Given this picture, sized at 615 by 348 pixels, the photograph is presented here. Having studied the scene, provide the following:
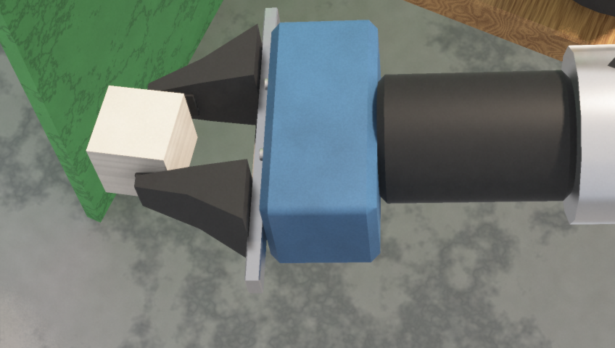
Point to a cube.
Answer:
(140, 136)

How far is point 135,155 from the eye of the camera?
0.449 meters

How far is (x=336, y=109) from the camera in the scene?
0.445m

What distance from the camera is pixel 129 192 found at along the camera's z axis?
0.476m

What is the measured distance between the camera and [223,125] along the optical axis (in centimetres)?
154.7

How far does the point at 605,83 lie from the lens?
0.423m

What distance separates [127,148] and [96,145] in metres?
0.013

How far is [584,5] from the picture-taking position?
674 millimetres

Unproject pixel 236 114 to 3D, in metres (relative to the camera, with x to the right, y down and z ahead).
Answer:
(-0.030, -0.025, 0.487)

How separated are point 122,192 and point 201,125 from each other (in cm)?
107.4

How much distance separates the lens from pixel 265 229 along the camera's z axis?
44.0 cm

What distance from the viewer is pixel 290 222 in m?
0.429

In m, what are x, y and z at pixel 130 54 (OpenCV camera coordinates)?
(-0.211, -0.142, 1.348)

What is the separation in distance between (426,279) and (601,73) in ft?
3.461

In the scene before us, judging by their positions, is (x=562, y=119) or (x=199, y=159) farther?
(x=199, y=159)

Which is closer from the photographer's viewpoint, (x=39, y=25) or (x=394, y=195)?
(x=394, y=195)

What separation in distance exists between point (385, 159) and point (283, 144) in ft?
0.131

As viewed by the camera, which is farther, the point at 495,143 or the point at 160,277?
the point at 160,277
